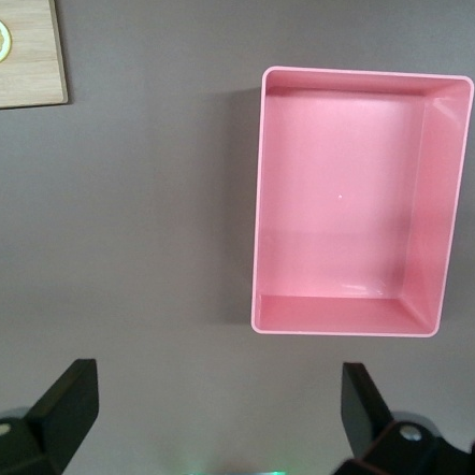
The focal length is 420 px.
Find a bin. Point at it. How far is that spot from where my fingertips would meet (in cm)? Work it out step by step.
Where the fingertips would meet: at (223, 370), depth ≈ 16.4 cm
Bin: at (446, 207), depth ≈ 50.3 cm
Ahead = object depth − fingertip depth = 50.3 − 16.4 = 33.9 cm
Right of the fingertips ≈ 24.8 cm
Down from the fingertips ≈ -7.3 cm
Distance = √(ahead² + right² + down²) = √(33.9² + 24.8² + (-7.3)²) = 42.6 cm
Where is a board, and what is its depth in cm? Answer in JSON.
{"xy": [13, 76], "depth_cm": 53.6}
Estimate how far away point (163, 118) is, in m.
0.561
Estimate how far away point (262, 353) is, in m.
0.638
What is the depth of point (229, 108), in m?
0.560
